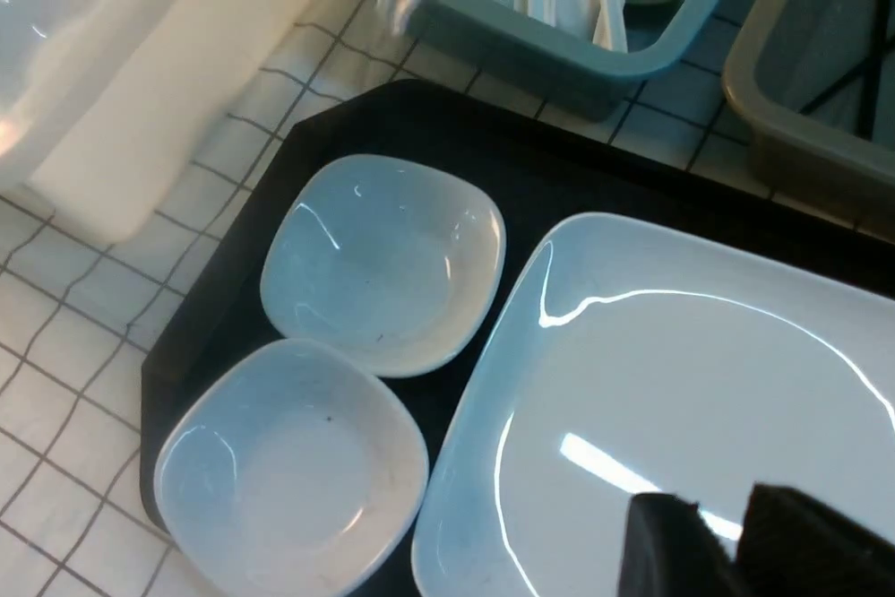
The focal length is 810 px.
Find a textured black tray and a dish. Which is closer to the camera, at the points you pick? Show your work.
Textured black tray: pixel (553, 176), depth ≈ 47.8 cm
Dish: pixel (289, 480), depth ≈ 42.7 cm
Comparison: 42.7 < 47.8
Closer: dish
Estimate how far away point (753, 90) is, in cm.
39.0
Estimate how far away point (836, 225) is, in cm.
44.4
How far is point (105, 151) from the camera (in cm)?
43.0
